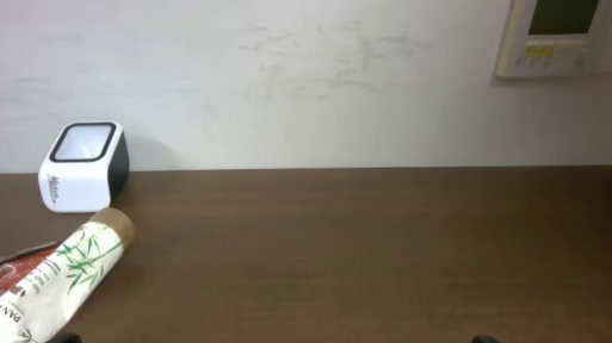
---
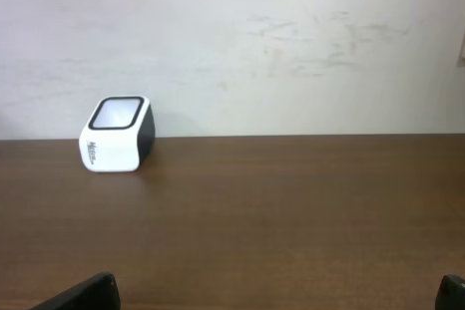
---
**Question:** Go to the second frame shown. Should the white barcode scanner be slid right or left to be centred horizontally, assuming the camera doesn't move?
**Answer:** right

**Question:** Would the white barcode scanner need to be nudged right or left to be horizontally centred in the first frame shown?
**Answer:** right

